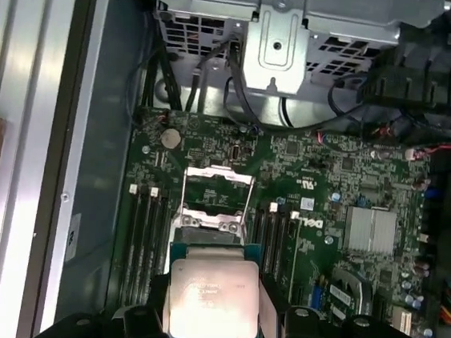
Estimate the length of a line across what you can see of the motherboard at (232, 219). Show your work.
Physical span ≈ 30.2 cm
Endpoints: (120, 206), (420, 241)
Apparent span = sqrt((420 - 120)^2 + (241 - 206)^2) = 302 px
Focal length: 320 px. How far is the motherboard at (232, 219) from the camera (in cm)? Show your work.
Distance from the camera = focal length * physical span / apparent span = 320 * 30.2 / 302 = 32.0 cm
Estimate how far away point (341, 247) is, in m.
0.315
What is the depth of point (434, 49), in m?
0.249
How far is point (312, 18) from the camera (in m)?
0.247
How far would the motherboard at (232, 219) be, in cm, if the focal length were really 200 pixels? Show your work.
Distance from the camera = focal length * physical span / apparent span = 200 * 30.2 / 302 = 20.0 cm
